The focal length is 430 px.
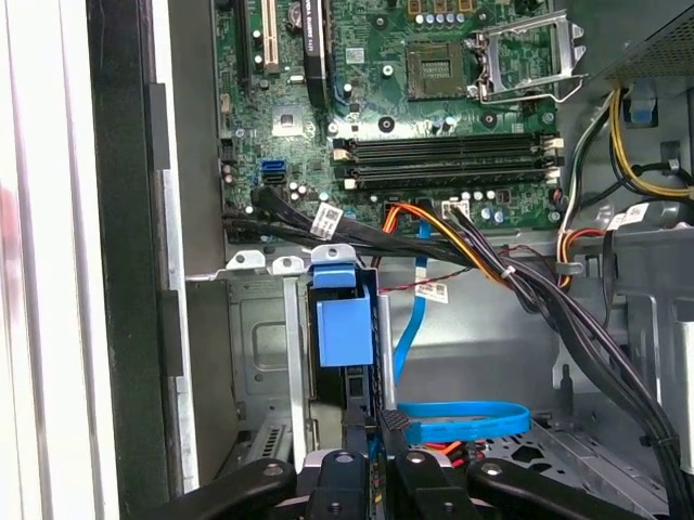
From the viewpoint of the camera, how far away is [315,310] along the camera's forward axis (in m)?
0.17

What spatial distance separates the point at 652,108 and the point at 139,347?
38.0cm

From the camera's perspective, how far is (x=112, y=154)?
0.15 meters

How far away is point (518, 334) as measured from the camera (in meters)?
0.33

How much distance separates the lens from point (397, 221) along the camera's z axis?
28.0cm

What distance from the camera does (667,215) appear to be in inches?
12.83

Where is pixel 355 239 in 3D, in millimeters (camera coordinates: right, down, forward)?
(6, -14, 245)

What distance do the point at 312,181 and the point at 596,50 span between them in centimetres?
20.4

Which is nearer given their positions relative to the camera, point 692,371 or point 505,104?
point 692,371

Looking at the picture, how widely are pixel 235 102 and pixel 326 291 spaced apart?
0.656 feet

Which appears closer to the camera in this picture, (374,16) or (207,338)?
(207,338)

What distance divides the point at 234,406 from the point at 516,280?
0.691ft

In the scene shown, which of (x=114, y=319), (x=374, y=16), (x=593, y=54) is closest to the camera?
(x=114, y=319)

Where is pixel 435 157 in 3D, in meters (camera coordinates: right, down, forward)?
(0.064, -0.076, 0.303)

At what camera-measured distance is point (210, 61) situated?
0.986ft

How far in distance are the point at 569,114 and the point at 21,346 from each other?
45.4 cm

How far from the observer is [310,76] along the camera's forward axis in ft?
0.80

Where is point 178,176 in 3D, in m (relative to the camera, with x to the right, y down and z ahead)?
(-0.062, -0.033, 0.159)

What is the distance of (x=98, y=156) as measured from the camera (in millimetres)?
151

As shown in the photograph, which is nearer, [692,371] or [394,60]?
[692,371]

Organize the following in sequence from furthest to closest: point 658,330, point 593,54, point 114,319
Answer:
point 593,54, point 658,330, point 114,319

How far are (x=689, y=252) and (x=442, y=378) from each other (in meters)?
0.18

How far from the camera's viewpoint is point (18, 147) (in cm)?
32.6
